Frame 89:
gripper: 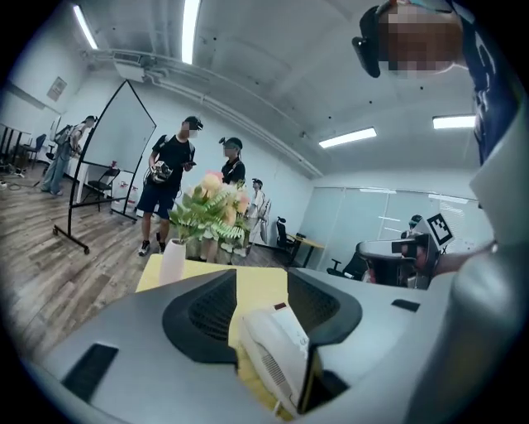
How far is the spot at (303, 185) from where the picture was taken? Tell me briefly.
Around 4.10m.
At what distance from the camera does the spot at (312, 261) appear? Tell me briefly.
I'd estimate 3.17m.
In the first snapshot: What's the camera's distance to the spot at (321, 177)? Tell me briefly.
It's about 3.94m away.
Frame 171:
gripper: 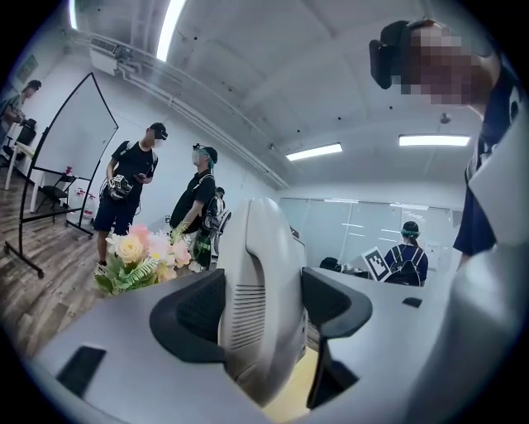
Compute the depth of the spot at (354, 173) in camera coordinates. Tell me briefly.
About 2.90m from the camera.
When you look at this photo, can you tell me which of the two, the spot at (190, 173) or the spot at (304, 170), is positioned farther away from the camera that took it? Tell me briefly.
It's the spot at (304, 170).
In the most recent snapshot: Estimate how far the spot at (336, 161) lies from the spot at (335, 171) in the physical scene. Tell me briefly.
Estimated: 0.31m.
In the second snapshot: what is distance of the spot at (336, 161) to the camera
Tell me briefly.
I'd estimate 3.32m.
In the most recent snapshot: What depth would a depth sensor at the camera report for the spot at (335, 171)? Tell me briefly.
Depth: 3.32m.
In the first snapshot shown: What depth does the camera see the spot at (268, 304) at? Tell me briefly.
0.37m or so.
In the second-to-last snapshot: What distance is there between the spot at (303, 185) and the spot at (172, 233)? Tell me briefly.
Somewhere around 3.93m.
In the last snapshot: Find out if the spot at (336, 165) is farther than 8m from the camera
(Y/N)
N
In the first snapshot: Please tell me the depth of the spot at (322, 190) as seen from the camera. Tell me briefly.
Close to 3.77m.
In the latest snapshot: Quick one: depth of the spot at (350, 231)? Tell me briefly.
Depth: 2.50m.
